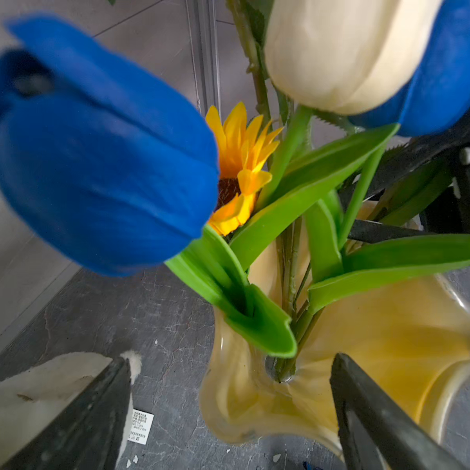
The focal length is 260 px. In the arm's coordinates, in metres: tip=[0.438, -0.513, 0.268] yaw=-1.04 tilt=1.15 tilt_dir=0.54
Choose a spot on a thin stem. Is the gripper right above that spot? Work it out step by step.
Thin stem: pixel (348, 217)
Going straight down, the gripper lands at: (236, 425)
Offset right in the picture ≈ 0.053 m
Offset up in the picture ≈ 0.055 m
Picture right, in the arm's axes = (cos(yaw), sin(yaw)) = (cos(-1.04), sin(-1.04)) = (0.506, -0.862)
Picture up, in the arm's axes = (-sin(yaw), cos(yaw)) = (0.862, 0.506)
Move = offset right × picture right + offset up × picture up = 0.053 × (0.506, -0.862) + 0.055 × (0.862, 0.506) = (0.074, -0.018) m
Goal = tip + move = (0.438, -0.513) + (0.074, -0.018) = (0.512, -0.531) m
Distance to move = √(0.074² + (-0.018)²) = 0.076 m
Lined up (within 0.02 m)? 0.076 ≥ 0.02, so no
